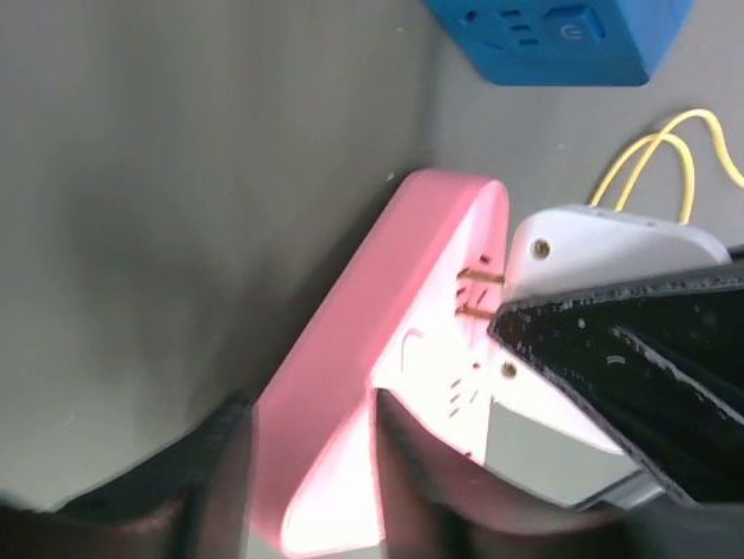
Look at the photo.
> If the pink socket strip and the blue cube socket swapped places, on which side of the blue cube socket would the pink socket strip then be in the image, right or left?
right
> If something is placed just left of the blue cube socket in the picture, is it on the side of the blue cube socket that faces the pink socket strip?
yes
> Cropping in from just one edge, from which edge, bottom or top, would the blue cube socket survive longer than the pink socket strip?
bottom
